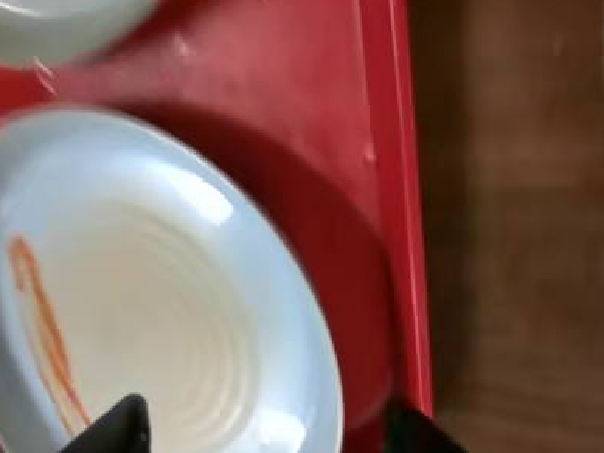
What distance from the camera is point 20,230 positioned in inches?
8.13

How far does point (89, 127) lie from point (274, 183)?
0.217ft

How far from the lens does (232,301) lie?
0.590 feet

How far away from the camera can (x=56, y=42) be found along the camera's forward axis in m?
0.161

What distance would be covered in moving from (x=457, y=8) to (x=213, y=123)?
3.12 inches

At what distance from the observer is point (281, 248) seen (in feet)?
0.527

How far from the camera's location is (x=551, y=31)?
0.417 feet

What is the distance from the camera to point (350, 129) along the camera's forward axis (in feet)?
0.497

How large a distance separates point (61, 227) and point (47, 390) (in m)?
0.087

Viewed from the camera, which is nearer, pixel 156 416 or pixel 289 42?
pixel 289 42

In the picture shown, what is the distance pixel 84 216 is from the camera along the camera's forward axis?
19.3 centimetres

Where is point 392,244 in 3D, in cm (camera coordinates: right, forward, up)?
(2.7, 15.7, -0.6)

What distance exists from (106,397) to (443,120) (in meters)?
0.185

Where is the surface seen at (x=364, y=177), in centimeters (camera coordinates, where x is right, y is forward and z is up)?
(1.8, 15.4, 1.5)

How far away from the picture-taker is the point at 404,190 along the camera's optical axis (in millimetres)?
148

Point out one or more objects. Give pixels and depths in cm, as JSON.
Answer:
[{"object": "wooden table", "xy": [519, 267], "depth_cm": 14.9}]

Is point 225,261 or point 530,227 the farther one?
point 225,261

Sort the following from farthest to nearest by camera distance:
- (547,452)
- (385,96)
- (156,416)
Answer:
(156,416) > (547,452) > (385,96)
